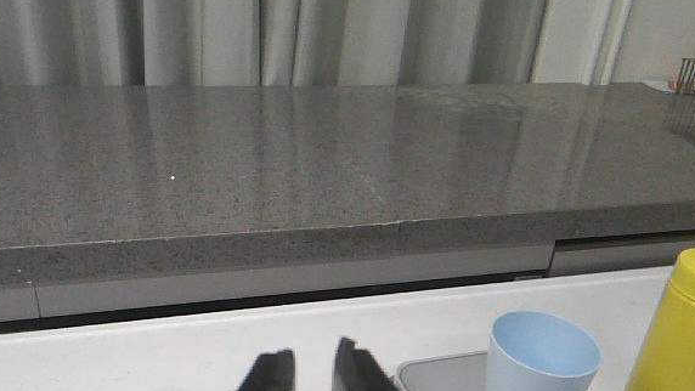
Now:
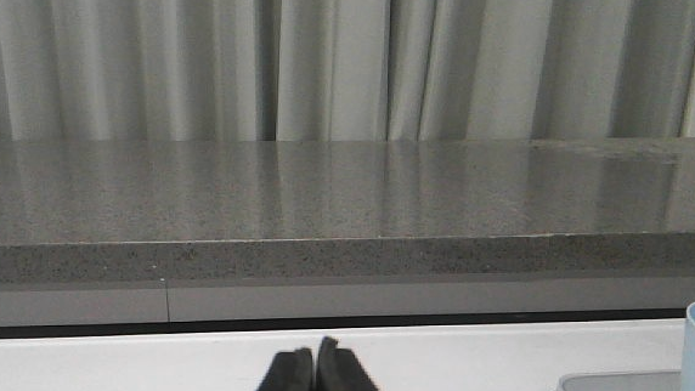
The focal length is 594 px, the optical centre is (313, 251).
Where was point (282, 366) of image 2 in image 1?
on the gripper
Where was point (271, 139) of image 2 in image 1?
[139, 81]
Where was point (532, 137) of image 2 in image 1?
[399, 83]
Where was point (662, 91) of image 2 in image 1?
[516, 39]
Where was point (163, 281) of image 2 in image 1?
[30, 283]
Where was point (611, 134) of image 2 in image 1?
[470, 79]
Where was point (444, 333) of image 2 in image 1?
[309, 311]
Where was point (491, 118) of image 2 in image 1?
[362, 63]
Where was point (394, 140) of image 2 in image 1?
[268, 86]
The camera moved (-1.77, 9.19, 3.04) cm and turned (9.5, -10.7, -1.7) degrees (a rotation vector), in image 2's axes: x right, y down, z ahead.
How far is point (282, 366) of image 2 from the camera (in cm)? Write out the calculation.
Same point in image 1: it moves with the camera, so can't triangulate
Depth by eye ~ 11.5 cm
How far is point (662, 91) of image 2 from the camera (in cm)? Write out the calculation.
Same point in image 1: (516, 39)
Lens distortion: small
Corrected for the turn = (516, 39) rotated by (-9.5, 10.7, 1.7) degrees = (643, 140)
Disparity in y = 140 - 91 = 49 px
Pixels from centre = 140 - 251 = -111 px
Depth = (focal length * move down - pixels from centre * move ahead) / disparity = (594 * 9.19 - (-111) * 3.04) / 49 = (5458.86 - (-337.44)) / 49 = 5796.3 / 49 = 118.3 cm
